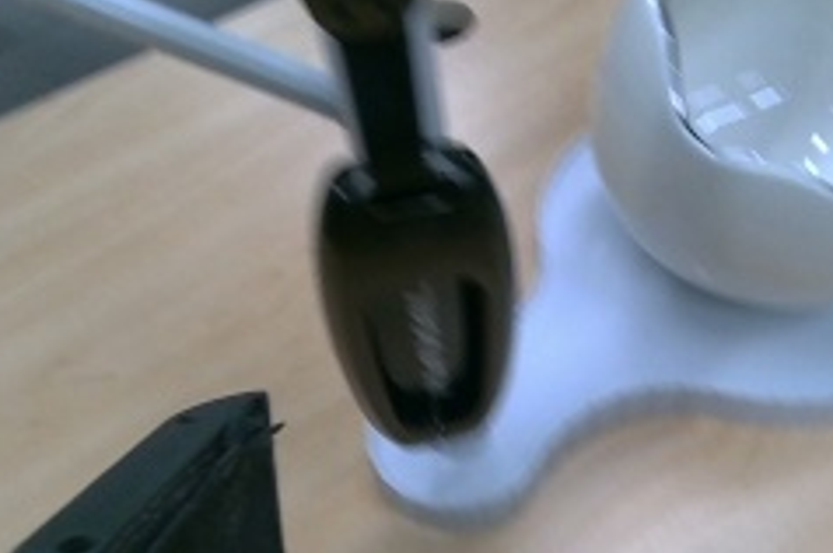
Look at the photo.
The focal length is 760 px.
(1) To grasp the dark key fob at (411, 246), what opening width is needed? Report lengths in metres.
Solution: 0.040
